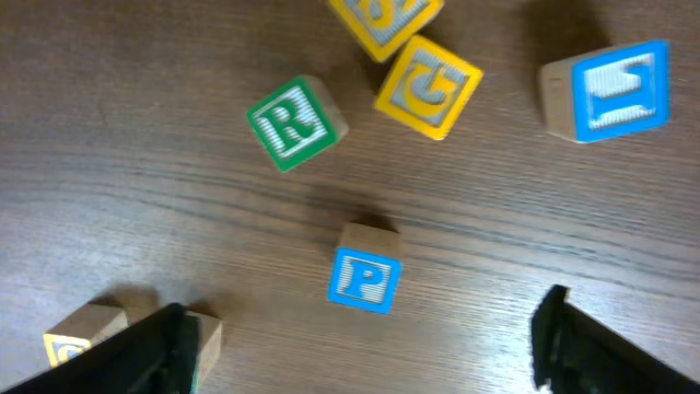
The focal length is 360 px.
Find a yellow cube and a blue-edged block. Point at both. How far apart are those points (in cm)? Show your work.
Yellow cube: pixel (383, 21), depth ≈ 13.1 cm
Blue-edged block: pixel (365, 277), depth ≈ 16.6 cm
Gap across the image ≈ 10.3 cm
Depth gap = 16.6 - 13.1 = 3.5 cm
Distance = √(gap across the image² + depth gap²) = √(10.3² + 3.5²) = 10.9 cm
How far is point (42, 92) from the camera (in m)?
0.189
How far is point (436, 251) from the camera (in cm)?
19.0
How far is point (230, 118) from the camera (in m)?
0.182
